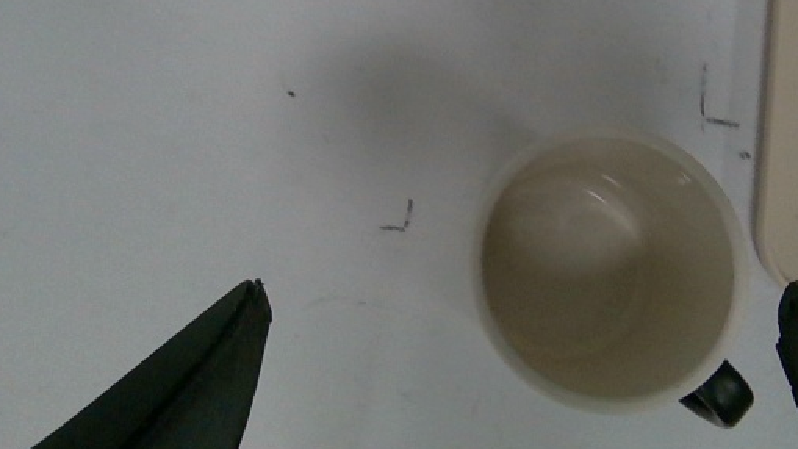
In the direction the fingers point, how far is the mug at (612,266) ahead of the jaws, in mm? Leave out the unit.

146

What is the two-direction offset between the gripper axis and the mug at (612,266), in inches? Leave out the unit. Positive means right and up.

[+2.5, -4.7]

